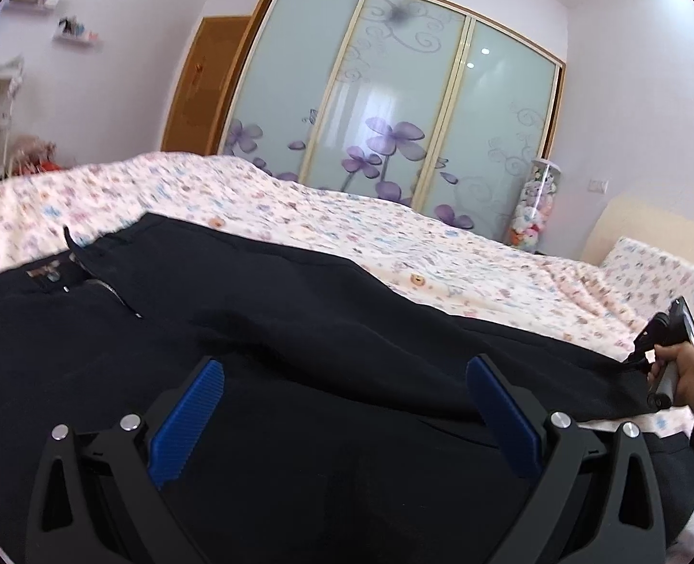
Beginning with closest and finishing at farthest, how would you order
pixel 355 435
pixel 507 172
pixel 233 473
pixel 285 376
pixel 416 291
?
pixel 233 473
pixel 355 435
pixel 285 376
pixel 416 291
pixel 507 172

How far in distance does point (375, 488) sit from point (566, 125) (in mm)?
2601

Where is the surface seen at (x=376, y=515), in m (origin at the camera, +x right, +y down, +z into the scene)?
(0.015, 0.119, 0.115)

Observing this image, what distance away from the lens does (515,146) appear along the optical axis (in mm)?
1832

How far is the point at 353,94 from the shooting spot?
5.957 ft

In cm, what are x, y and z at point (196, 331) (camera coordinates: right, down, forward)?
(-9.6, 3.2, 17.0)

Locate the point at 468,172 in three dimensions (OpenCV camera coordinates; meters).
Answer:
(0.899, -0.811, 1.948)

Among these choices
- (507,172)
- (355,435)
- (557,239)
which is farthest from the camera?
(507,172)

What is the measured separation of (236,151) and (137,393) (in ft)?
7.593

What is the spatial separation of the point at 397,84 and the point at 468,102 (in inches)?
21.66

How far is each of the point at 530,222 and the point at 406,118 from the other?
114.2cm

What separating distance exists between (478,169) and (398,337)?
208.2 cm

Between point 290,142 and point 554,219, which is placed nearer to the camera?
point 554,219

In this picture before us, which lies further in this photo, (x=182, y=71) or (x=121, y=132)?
(x=182, y=71)

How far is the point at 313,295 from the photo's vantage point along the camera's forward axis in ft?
1.077

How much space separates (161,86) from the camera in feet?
6.693

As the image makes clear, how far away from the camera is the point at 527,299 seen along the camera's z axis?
62.0 centimetres

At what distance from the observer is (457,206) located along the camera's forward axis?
2.044m

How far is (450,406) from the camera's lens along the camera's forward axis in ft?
0.623

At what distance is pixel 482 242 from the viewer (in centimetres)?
102.8

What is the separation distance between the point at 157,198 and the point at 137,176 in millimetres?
135

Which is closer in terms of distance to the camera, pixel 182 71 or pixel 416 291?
pixel 416 291

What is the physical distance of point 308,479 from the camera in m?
0.125
